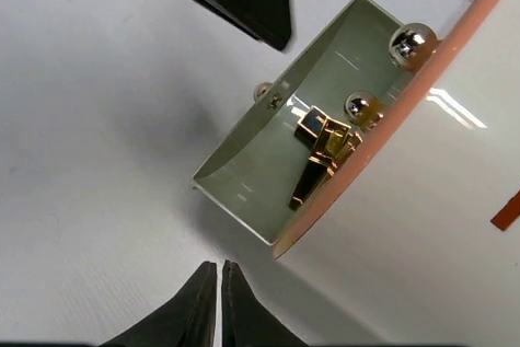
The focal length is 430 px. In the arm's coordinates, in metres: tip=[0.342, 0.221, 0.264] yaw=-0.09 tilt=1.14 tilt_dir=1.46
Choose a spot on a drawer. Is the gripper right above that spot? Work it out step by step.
Drawer: at (249, 170)
Going straight down, the gripper lands at: (216, 310)
Error right in the picture ≈ 0.027 m
Error up in the picture ≈ 0.126 m
Picture right, in the arm's axes = (cos(yaw), sin(yaw)) = (cos(-0.09), sin(-0.09)) = (0.996, -0.090)
Picture up, in the arm's axes = (-sin(yaw), cos(yaw)) = (0.090, 0.996)
Move = error right · picture right + error up · picture up = 0.027 · (0.996, -0.090) + 0.126 · (0.090, 0.996) = (0.038, 0.123) m
Target = tip + move = (0.342, 0.221) + (0.038, 0.123) = (0.380, 0.344) m
Distance to move = √(0.038² + 0.123²) = 0.129 m
Lined up (within 0.02 m)? 0.129 ≥ 0.02, so no
